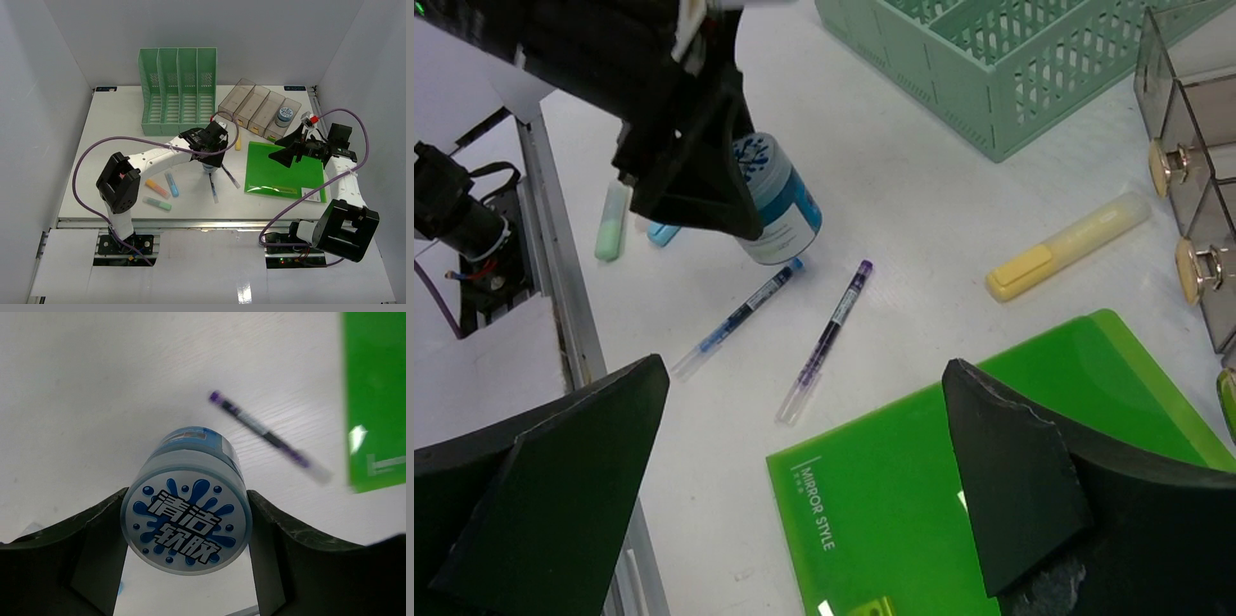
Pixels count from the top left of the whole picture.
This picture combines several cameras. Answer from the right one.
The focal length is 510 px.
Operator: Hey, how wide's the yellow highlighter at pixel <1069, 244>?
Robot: 22mm
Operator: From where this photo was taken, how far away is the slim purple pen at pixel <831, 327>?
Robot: 383mm
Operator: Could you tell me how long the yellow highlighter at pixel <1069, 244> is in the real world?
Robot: 122mm
